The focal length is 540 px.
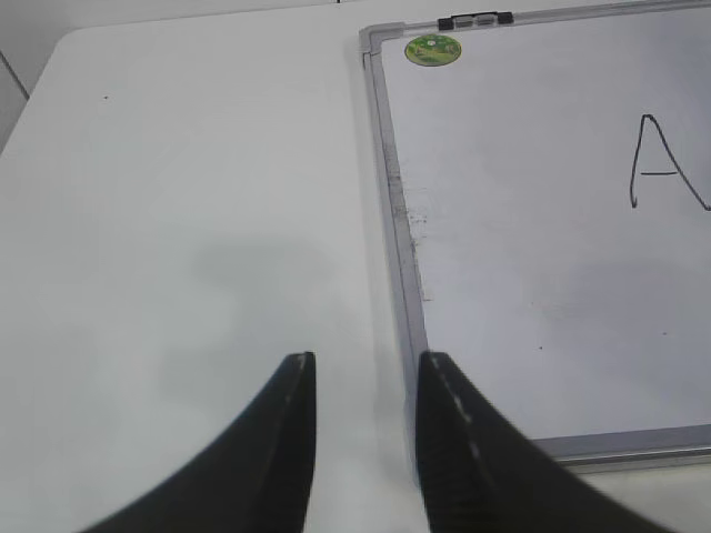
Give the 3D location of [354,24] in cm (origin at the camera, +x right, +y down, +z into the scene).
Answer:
(-0.1, -24.2, 59.6)

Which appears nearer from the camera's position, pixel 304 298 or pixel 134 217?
pixel 304 298

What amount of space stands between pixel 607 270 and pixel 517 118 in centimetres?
16.8

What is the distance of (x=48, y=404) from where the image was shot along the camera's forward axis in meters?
0.341

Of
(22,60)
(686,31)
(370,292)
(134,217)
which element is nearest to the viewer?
(370,292)

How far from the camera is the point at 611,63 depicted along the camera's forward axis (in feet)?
1.678

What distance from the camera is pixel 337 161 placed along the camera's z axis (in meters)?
0.462

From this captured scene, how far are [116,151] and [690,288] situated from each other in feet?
1.523

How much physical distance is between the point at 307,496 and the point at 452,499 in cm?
3.5

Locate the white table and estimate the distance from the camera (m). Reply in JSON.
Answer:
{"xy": [189, 189], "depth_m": 0.454}

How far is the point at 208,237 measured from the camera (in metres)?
0.419

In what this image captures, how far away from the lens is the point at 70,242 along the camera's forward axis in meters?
0.425

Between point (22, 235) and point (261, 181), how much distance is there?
0.622 ft

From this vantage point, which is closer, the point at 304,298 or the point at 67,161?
the point at 304,298

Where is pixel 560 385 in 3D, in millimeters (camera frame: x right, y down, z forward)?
(120, 81, 322)

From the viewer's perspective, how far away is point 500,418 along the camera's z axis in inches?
3.56

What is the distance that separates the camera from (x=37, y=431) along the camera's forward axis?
1.084 feet

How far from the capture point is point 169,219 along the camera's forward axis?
1.422ft
